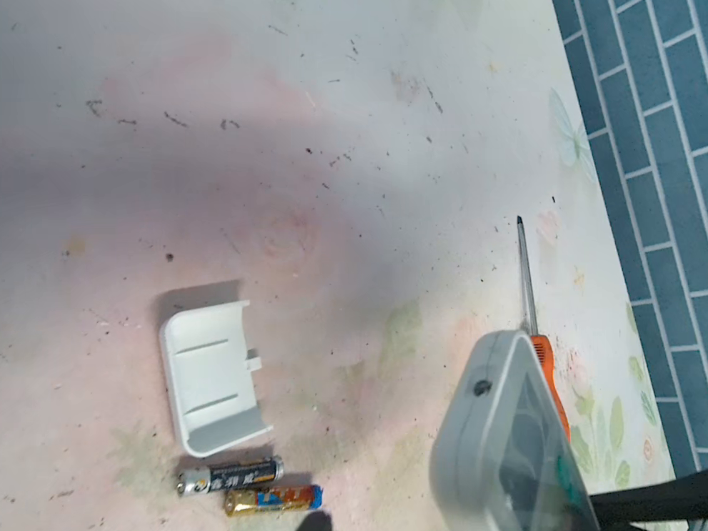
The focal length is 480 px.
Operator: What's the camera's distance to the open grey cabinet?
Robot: not found
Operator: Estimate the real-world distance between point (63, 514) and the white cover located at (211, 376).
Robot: approximately 6.3cm
